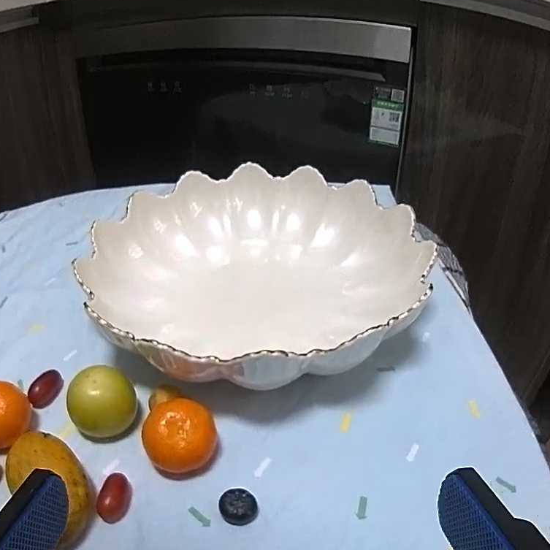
Prompt: To decrease the gap between the blueberry and the green round fruit at (101, 399) by moving only the blueberry, do I sweep it right or left in the image?
Response: left

Prompt: If a scanner read this picture from top to bottom, which of the blueberry or the green round fruit at (101, 399) would get scanned last?
Response: the blueberry

Prompt: Which side of centre, left or right, is the only one the orange at (179, 435) is absent from?
Response: right

Prompt: With x growing to the right, is centre_x minus the orange at (179, 435)'s x less than zero?
Response: no

Prompt: If the robot must leave behind whichever item appears nearer the bottom of the photo, which of the blueberry or the green round fruit at (101, 399) does it take?
Response: the green round fruit

Prompt: In pixel coordinates, is x of the green round fruit at (101, 399) minus x of the blueberry positive or negative?
Response: negative

